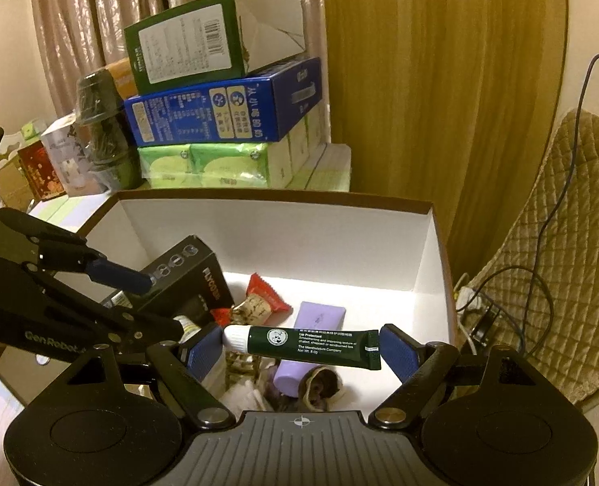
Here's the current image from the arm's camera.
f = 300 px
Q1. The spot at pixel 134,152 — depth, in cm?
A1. 50.3

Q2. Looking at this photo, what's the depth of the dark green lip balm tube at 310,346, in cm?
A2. 13.1

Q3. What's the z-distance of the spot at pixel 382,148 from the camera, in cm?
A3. 59.1

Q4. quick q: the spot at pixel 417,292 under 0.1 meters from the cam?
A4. nope

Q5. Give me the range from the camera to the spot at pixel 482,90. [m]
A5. 0.462

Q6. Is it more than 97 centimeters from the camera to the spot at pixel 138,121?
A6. nope

